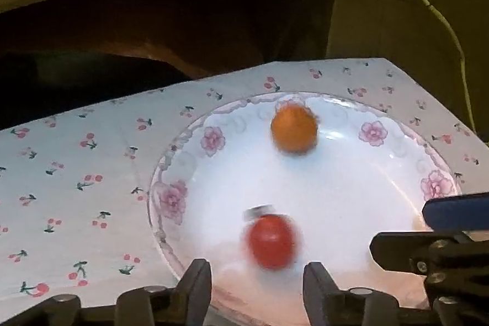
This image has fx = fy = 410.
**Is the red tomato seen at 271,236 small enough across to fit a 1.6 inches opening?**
Yes.

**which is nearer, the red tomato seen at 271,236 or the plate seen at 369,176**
The red tomato.

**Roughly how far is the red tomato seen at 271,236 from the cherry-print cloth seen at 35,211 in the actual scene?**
15.6 centimeters.

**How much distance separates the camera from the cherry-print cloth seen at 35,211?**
23.9 centimeters.

